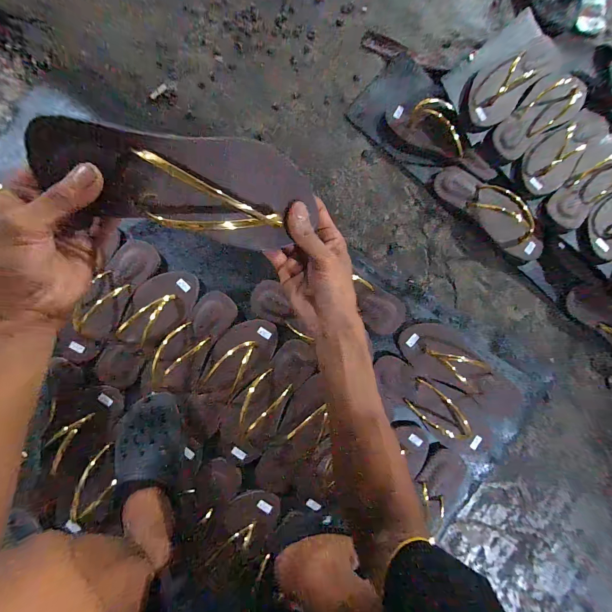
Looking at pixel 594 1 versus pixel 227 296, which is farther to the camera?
pixel 594 1

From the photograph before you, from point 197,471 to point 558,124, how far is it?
0.906 m

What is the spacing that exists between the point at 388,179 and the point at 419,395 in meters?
0.406

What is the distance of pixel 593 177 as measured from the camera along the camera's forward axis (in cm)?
56.8

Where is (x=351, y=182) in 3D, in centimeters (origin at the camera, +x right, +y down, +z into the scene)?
(8.7, -23.7, 57.2)

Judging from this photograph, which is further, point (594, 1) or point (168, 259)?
point (594, 1)

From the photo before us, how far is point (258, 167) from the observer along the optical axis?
570mm

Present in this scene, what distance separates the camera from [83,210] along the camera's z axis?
23.7 cm

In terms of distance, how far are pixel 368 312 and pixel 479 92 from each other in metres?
0.439

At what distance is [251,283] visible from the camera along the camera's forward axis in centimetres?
54.5

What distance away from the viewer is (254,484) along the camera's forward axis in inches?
20.56

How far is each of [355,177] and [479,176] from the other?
23.1 cm

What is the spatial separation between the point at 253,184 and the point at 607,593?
959mm

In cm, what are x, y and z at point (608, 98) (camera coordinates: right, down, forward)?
(58.2, -39.8, 57.5)

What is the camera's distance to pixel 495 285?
0.561 meters

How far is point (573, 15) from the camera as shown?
60.3 cm

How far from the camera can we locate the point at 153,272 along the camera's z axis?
21.02 inches

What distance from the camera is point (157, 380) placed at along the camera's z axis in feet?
1.653

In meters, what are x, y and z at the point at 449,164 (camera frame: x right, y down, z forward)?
(0.272, -0.269, 0.567)

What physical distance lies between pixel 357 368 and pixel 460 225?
392mm
